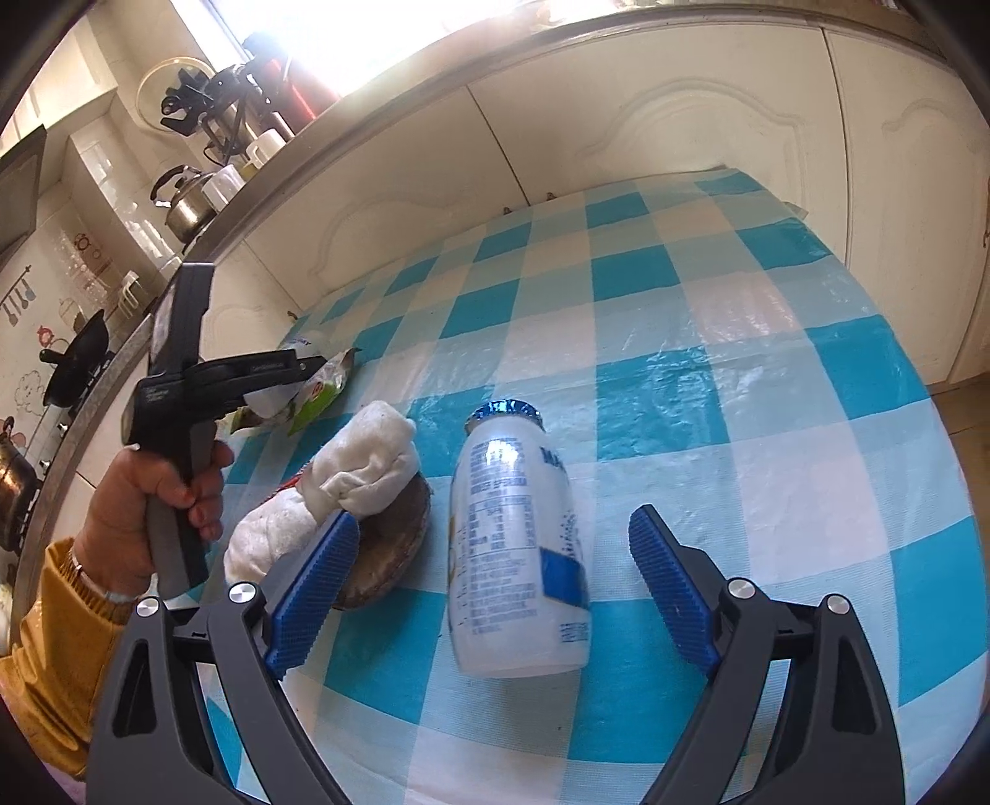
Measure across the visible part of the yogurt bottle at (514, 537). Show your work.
Actual span ≈ 3.8 cm
Endpoints: (450, 544), (577, 532)
Span in pixels = √((577 - 450)² + (544 - 532)²) = 128 px
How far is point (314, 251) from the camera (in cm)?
46.1
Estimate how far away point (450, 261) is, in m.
0.365
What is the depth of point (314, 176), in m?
0.367
